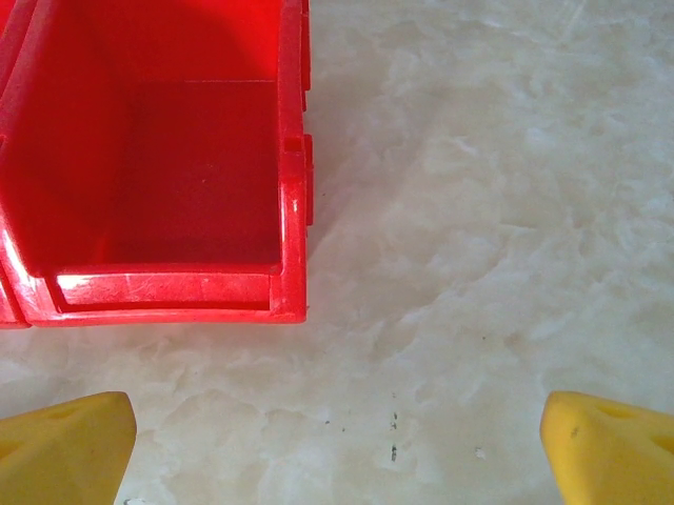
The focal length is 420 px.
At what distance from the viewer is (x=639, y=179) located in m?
0.26

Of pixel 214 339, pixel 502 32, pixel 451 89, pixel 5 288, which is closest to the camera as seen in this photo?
pixel 5 288

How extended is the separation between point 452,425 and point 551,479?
1.95 inches

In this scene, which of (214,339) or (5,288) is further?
(214,339)

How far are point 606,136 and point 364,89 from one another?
163 mm

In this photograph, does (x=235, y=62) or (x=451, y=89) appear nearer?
(x=235, y=62)

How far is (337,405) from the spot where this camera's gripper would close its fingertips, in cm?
11.1

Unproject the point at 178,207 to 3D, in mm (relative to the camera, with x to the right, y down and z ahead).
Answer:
(-89, -28, 233)

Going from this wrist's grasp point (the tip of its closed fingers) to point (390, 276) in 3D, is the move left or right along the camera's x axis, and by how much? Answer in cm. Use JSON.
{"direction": "right", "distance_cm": 2.8}

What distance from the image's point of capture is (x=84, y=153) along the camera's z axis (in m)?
0.20

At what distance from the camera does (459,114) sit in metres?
0.27

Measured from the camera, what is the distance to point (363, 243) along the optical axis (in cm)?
23.3

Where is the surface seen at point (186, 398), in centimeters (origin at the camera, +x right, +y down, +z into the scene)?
(-7.2, 6.7, 19.7)

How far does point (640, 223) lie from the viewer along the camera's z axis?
0.24 meters

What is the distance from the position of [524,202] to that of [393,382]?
13.5 centimetres

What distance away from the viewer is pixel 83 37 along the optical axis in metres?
0.21

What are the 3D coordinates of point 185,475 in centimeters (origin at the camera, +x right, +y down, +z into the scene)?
(-6.8, 9.8, 18.3)

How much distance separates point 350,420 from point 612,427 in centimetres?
13.9

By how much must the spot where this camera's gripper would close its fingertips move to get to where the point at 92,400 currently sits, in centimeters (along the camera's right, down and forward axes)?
(-5.1, -0.6, -1.0)

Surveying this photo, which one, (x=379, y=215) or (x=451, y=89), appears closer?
(x=379, y=215)

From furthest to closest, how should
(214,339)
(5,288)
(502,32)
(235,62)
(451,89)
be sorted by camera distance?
1. (502,32)
2. (451,89)
3. (235,62)
4. (214,339)
5. (5,288)

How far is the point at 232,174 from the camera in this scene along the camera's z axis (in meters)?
0.24

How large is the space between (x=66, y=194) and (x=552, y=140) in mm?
280

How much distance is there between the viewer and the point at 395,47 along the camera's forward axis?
29.6 centimetres

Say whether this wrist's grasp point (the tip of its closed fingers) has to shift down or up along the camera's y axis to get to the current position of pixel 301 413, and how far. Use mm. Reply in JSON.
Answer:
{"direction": "down", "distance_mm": 39}

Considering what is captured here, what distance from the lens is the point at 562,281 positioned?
228 millimetres

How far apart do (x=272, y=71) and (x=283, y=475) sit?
23.3 cm
